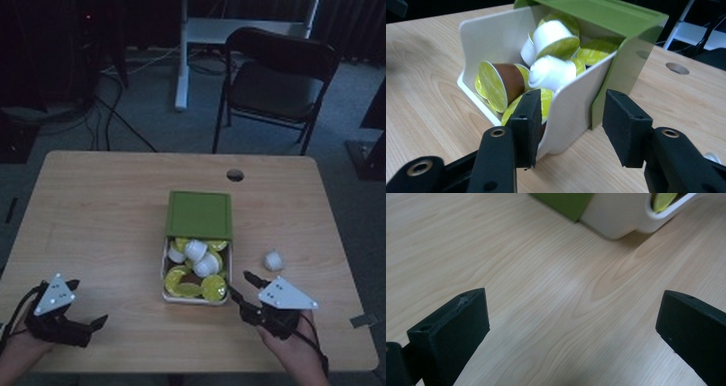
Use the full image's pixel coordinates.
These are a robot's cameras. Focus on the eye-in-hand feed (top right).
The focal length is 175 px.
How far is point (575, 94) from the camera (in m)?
0.13
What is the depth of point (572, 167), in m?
0.19
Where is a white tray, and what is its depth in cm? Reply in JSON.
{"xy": [575, 100], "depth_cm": 14.0}
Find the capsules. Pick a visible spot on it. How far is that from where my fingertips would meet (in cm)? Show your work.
Where the fingertips would meet: pixel (569, 106), depth ~ 11.2 cm
Capsules: pixel (552, 72), depth ~ 16.7 cm
Forward = object depth - fingertip depth = 16.7 - 11.2 = 5.5 cm
Right of the fingertips ~ -1.1 cm
Down from the fingertips ~ -2.9 cm
Straight-line distance = sqrt(forward**2 + right**2 + down**2) = sqrt(5.5**2 + (-1.1)**2 + (-2.9)**2) = 6.3 cm
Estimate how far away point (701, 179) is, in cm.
4.6
